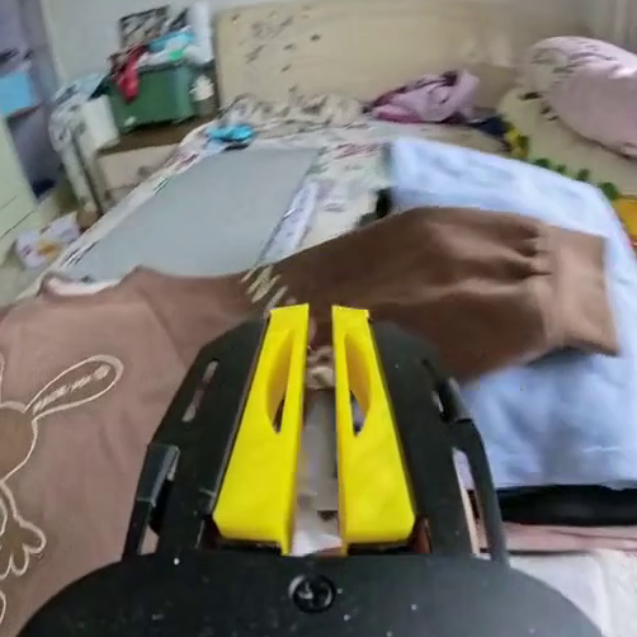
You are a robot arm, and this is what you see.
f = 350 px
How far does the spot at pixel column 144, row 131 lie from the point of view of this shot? Maybe 1769 mm.
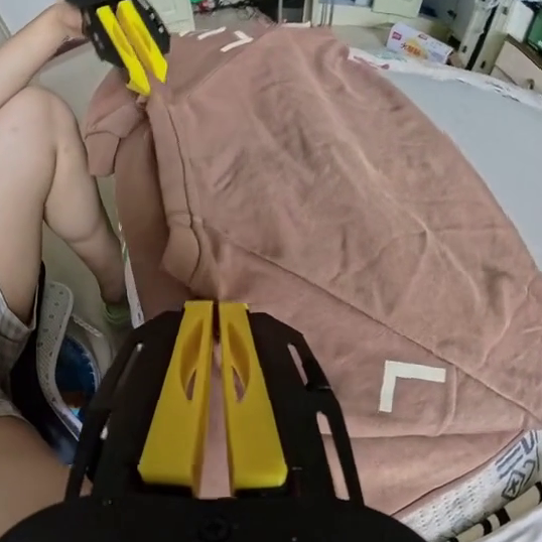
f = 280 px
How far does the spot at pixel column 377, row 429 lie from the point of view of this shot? Maybe 194 mm.
